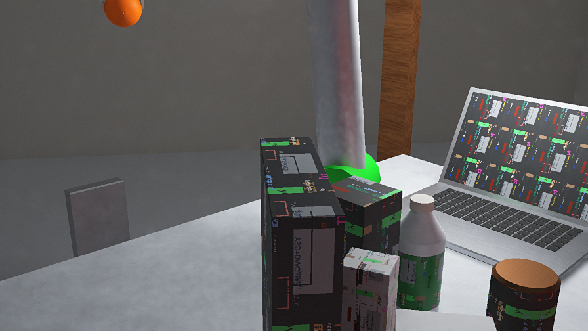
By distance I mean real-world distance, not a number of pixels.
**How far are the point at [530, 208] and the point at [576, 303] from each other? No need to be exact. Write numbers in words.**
Twenty-nine centimetres

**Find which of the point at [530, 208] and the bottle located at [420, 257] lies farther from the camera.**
The point at [530, 208]

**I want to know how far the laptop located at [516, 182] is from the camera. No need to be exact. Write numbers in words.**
One hundred nine centimetres

